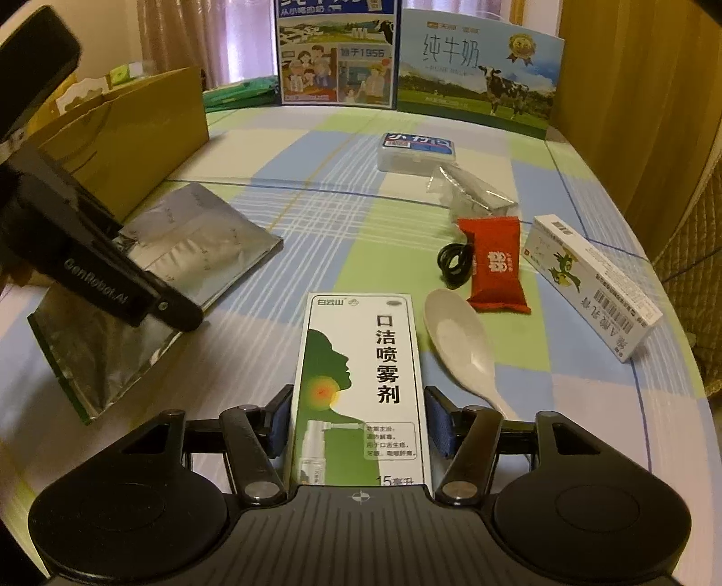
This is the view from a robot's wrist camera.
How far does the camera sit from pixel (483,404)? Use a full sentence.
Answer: The distance between the lens and pixel (483,404) is 168 mm.
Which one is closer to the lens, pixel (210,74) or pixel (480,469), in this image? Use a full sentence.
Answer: Between pixel (480,469) and pixel (210,74), the nearer to the camera turns out to be pixel (480,469).
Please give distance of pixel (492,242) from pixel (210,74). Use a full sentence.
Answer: The real-world distance between pixel (492,242) and pixel (210,74) is approximately 1759 mm.
